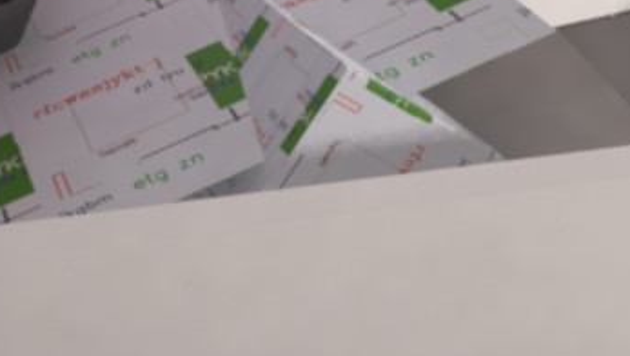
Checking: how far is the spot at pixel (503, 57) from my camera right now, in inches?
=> 25.3 inches
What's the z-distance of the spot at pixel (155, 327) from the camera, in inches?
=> 10.9 inches
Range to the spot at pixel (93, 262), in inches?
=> 10.0 inches
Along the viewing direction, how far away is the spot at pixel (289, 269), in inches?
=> 11.0 inches
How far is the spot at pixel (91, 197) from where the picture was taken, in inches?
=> 13.8 inches
